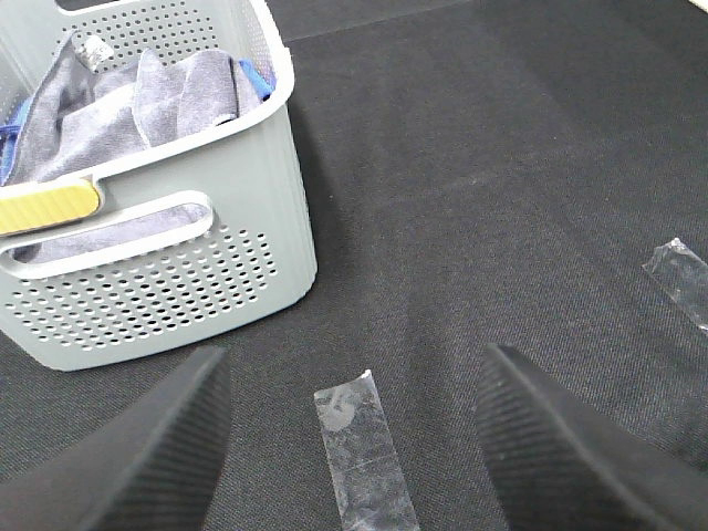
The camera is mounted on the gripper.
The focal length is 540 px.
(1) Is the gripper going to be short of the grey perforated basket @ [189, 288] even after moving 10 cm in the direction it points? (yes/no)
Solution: Yes.
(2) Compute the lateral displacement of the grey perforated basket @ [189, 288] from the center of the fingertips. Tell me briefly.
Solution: Probably 10.9 cm left.
